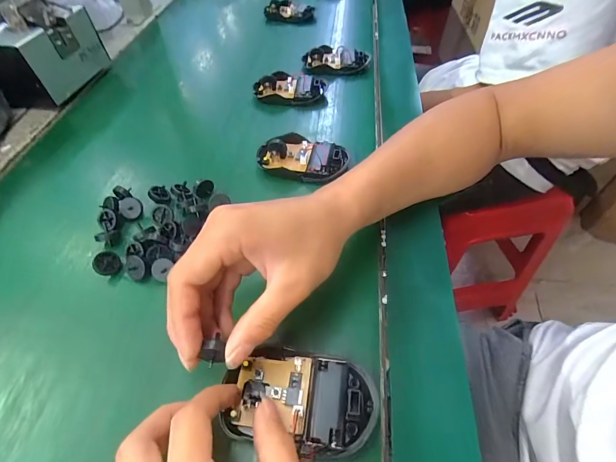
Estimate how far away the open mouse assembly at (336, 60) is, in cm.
49.4
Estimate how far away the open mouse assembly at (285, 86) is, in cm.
44.9
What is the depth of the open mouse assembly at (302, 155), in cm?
35.2
